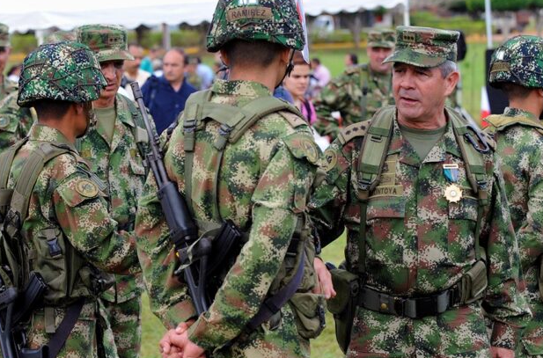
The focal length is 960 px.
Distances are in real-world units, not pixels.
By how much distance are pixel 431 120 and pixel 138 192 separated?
7.24 feet

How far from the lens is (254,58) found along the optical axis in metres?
3.65

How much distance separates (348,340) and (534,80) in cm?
187

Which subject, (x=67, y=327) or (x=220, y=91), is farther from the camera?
(x=67, y=327)

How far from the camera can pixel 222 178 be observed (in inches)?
140

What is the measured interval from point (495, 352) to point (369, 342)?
24.1 inches

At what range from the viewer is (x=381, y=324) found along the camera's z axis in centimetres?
441

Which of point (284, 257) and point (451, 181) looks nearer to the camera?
point (284, 257)

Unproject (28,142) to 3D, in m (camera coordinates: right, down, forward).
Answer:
(-1.12, -0.17, 4.45)

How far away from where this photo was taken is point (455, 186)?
4356 millimetres

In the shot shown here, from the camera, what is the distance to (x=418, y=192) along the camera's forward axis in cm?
436

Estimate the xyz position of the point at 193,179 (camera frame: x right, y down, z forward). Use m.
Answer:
(-0.29, 0.00, 3.62)

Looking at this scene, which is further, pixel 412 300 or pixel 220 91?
pixel 412 300

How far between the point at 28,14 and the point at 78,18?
84cm

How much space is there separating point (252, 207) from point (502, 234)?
5.01 feet

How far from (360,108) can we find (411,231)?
6.22 meters

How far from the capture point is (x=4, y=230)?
14.2ft

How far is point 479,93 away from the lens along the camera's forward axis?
31930 mm

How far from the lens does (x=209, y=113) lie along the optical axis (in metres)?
3.61

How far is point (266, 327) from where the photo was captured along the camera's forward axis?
3545 mm

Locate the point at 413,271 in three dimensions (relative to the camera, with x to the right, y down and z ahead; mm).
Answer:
(641, 418, 4339)
